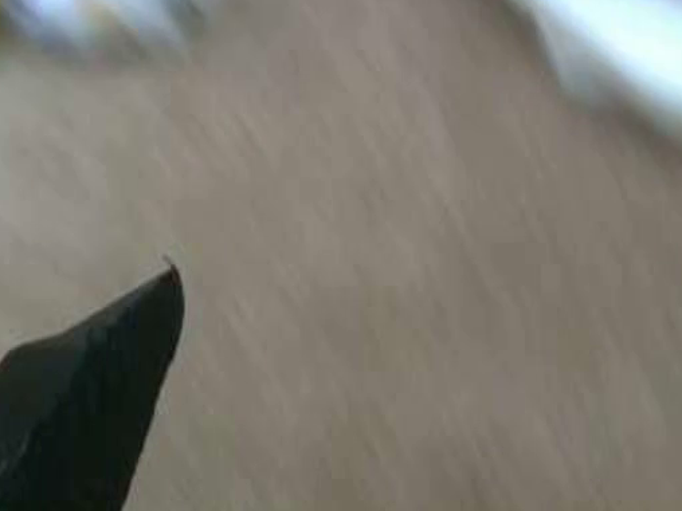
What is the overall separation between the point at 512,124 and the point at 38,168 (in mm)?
337

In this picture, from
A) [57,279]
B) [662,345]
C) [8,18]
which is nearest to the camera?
[662,345]

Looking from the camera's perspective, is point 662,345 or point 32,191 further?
point 32,191

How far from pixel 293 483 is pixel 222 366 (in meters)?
0.072

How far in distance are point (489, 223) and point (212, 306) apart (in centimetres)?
16.9

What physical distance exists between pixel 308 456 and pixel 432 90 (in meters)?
0.217

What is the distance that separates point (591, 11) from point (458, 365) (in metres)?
0.202

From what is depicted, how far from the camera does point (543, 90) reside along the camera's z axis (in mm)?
429

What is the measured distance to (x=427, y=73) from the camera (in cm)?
45.7

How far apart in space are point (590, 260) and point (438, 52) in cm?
17.2

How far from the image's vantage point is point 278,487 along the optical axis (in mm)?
327

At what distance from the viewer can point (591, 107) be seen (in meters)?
0.413

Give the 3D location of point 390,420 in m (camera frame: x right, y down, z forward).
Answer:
(0.026, 0.065, 0.332)

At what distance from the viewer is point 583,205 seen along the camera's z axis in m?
0.375

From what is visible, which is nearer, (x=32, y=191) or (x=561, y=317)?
(x=561, y=317)

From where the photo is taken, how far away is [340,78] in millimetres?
472

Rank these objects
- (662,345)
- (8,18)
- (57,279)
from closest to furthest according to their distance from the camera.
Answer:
(662,345)
(57,279)
(8,18)

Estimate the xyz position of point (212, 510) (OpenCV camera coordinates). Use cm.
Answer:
(-6.4, 9.7, 32.7)

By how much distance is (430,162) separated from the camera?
415 millimetres

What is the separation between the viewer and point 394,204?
40.3 centimetres

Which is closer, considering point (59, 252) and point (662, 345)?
point (662, 345)

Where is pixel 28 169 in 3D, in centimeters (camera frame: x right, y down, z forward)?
(-22.3, -4.6, 48.5)

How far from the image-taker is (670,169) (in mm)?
376
